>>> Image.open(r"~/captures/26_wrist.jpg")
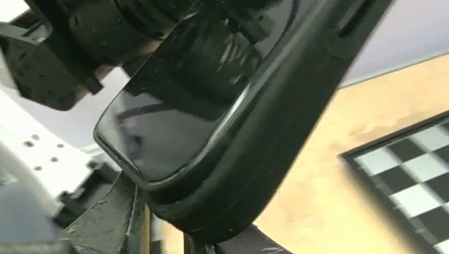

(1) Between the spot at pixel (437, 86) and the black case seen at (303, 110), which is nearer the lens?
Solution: black case seen at (303, 110)
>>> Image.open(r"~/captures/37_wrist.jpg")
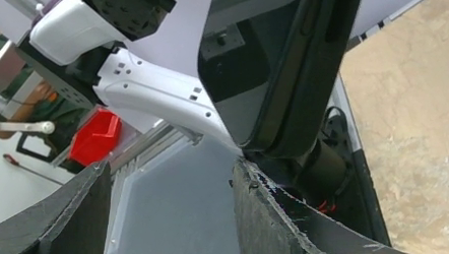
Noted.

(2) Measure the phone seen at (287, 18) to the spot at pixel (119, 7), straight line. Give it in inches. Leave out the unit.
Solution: 8.6
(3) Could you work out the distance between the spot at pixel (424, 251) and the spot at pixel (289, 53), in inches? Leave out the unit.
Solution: 14.7
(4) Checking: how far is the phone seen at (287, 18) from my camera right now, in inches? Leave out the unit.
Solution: 4.8
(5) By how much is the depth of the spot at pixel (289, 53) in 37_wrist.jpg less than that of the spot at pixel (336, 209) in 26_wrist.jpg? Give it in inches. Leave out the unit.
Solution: 16.3
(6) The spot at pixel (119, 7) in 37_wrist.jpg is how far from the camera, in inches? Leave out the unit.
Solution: 12.2
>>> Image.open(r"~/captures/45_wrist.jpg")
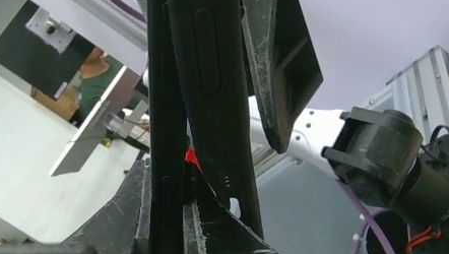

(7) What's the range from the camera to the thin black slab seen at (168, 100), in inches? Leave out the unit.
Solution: 3.4
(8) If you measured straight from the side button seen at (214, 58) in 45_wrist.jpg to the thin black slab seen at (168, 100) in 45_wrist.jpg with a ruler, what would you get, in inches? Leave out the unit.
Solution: 0.5
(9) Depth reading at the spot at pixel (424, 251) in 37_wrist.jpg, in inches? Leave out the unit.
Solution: 16.9
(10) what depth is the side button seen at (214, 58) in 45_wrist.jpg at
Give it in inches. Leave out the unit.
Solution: 3.1
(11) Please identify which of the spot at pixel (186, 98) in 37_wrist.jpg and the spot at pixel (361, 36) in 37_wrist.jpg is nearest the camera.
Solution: spot at pixel (186, 98) in 37_wrist.jpg
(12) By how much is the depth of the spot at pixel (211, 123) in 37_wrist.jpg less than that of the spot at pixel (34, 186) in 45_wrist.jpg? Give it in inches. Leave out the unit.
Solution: 85.1
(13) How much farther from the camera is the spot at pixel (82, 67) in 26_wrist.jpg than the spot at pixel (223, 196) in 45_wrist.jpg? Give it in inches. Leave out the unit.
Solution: 6.4
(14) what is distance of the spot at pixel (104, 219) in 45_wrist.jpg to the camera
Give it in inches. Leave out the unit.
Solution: 3.6
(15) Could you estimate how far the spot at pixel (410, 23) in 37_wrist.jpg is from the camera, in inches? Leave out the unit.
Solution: 24.5
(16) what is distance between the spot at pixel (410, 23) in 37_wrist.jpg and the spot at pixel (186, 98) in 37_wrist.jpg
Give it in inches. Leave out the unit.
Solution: 13.4
